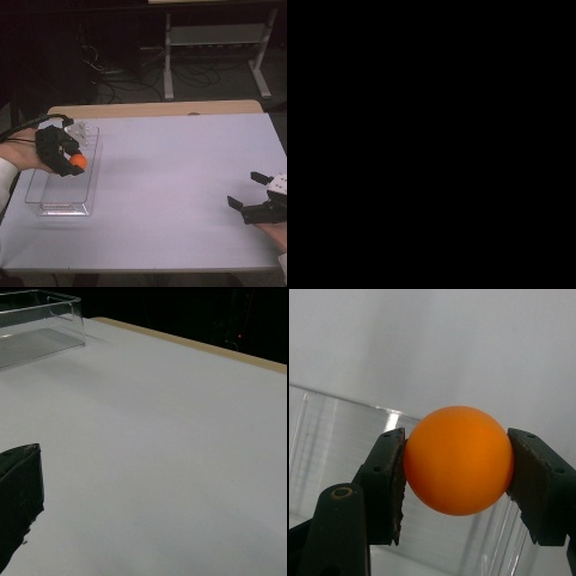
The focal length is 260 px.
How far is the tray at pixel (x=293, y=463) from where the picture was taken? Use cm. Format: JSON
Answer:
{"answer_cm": 31.9}
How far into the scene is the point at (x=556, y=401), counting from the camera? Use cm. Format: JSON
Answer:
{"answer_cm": 25.2}
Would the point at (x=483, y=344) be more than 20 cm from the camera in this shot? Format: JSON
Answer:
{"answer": true}
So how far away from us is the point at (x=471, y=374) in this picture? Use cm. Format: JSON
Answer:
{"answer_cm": 26.8}
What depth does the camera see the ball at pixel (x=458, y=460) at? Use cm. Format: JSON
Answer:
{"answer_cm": 7.7}
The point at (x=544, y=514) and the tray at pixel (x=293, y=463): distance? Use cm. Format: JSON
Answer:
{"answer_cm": 32.1}
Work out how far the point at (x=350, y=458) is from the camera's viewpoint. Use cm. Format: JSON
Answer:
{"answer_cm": 30.0}
